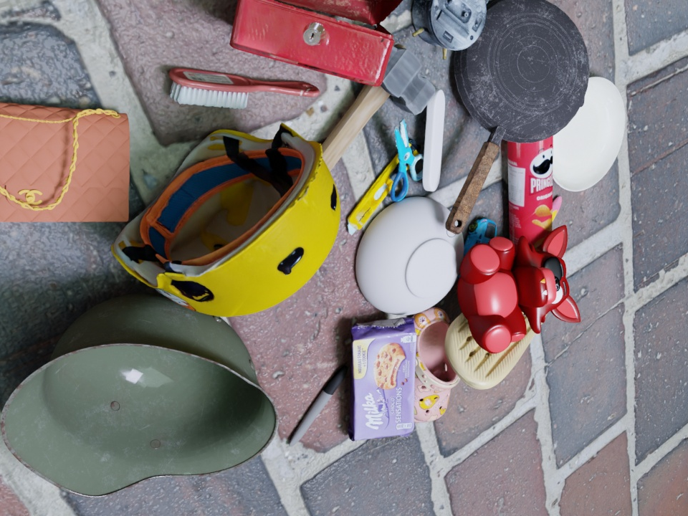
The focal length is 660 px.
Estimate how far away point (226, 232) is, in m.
0.608
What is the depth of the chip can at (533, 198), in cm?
101.1
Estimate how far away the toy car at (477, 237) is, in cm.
101.4
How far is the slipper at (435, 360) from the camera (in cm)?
100.9
